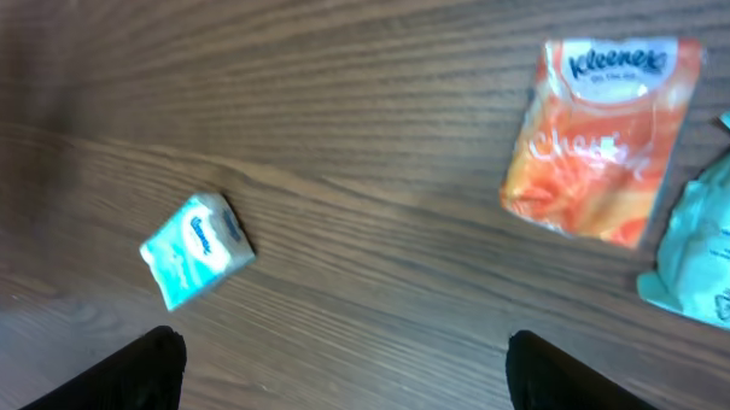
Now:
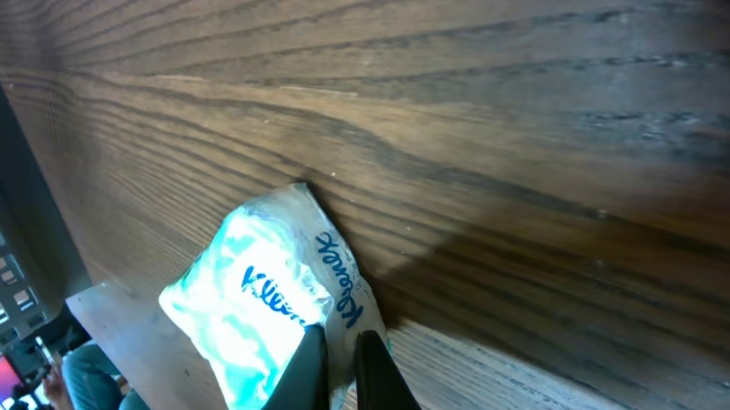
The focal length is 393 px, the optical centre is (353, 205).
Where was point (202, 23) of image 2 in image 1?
[182, 128]
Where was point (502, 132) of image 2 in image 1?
[278, 173]
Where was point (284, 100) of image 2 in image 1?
[213, 160]
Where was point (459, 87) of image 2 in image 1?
[268, 160]
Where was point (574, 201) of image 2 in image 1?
[294, 192]
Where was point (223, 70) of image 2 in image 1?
[188, 147]
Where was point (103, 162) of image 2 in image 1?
[78, 189]
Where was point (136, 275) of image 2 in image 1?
[72, 273]
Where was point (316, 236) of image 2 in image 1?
[219, 209]
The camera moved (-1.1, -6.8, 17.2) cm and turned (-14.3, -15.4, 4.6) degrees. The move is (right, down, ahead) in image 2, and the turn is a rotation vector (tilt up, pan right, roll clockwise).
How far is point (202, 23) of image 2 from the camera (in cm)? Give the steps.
Same point in image 1: (182, 128)
Lens distortion: small
Without the rotation = (182, 128) rotated by (14.3, 15.4, -4.6) degrees = (280, 39)
Parallax in x = 280 − 202 = 78 px
Pixels from centre = 280 − 353 = -73 px
Depth = (focal length × move right − pixels from centre × move ahead) / parallax = (393 × (-1.1) − (-73) × 17.2) / 78 = (-432.3 − (-1255.6)) / 78 = 823.3 / 78 = 10.6 cm
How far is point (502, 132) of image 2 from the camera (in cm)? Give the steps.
Same point in image 1: (278, 173)
Lens distortion: small
Without the rotation = (278, 173) rotated by (14.3, 15.4, -4.6) degrees = (377, 73)
Parallax in x = 377 − 502 = -125 px
Pixels from centre = 377 − 353 = 24 px
Depth = (focal length × move right − pixels from centre × move ahead) / parallax = (393 × (-1.1) − 24 × 17.2) / (-125) = (-432.3 − 412.8) / (-125) = -845.1 / (-125) = 6.8 cm
